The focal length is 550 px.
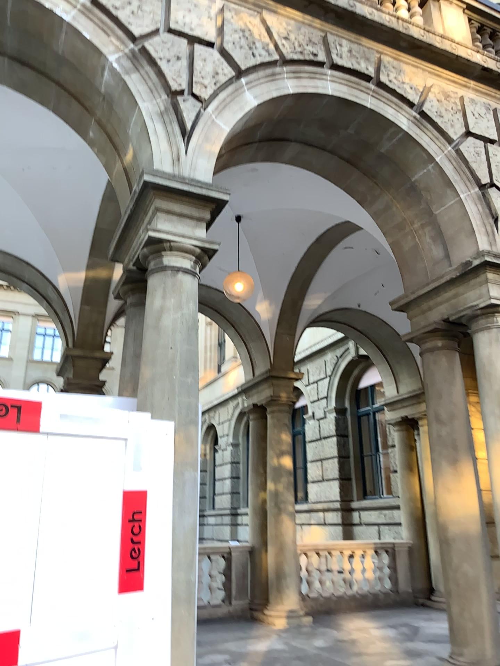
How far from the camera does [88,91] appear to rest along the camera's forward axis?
4.37 meters

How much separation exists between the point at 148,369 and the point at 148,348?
0.47 feet

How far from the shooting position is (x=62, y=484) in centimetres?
269

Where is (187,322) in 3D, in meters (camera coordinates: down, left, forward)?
(-0.02, 0.40, 3.58)

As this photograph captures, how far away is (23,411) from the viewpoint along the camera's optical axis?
104 inches

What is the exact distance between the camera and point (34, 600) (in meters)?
2.47

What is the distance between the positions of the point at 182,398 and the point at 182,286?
2.49ft

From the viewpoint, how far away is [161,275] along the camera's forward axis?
3.79 meters

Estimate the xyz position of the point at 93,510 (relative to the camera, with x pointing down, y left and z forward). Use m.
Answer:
(0.92, 0.78, 2.78)

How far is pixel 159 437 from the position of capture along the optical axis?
3092mm

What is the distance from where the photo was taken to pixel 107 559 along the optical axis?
109 inches

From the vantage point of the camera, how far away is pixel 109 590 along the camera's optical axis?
2.74m

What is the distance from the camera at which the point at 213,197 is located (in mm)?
3826

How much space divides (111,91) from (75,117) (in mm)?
738

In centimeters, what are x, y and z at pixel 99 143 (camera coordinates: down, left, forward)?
(-157, 128, 474)
